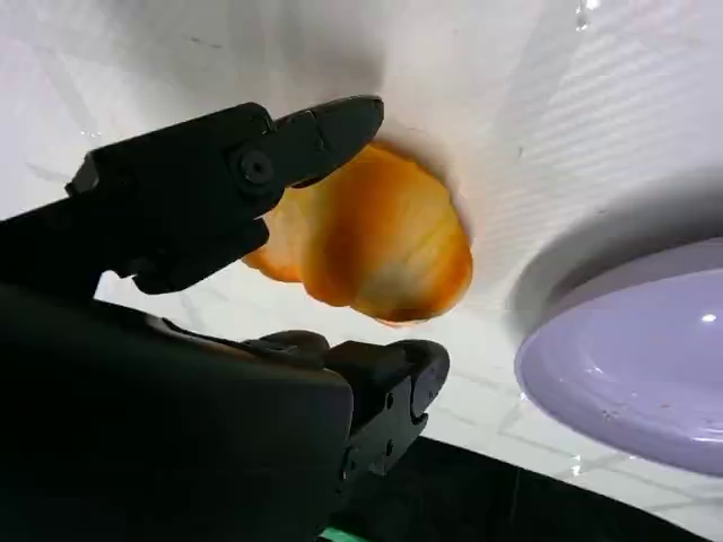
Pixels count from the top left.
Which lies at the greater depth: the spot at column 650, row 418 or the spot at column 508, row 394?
It's the spot at column 508, row 394.
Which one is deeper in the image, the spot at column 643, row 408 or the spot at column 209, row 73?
The spot at column 643, row 408 is deeper.
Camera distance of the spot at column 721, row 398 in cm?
Estimated at 21.1 centimeters.
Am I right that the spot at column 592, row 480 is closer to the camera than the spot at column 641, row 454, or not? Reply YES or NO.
NO.
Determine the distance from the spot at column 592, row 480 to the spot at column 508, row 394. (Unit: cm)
Somewhere around 17.6 centimeters.
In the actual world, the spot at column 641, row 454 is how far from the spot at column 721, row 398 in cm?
My estimate is 4.9 centimeters.
